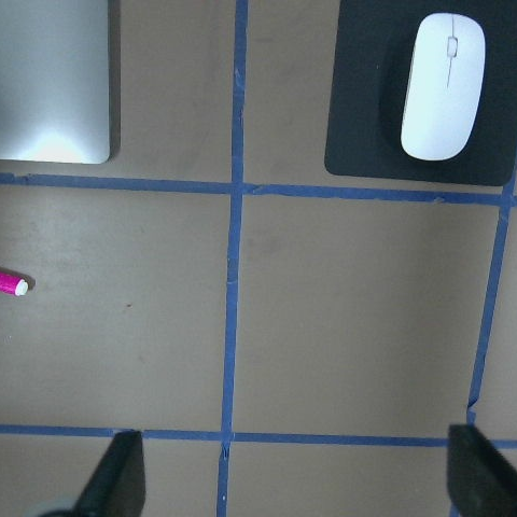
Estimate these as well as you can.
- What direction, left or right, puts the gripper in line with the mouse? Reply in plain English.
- The mouse? right.
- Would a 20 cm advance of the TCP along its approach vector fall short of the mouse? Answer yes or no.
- Yes.
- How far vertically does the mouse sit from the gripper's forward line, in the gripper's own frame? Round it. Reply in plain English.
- 19 cm up.
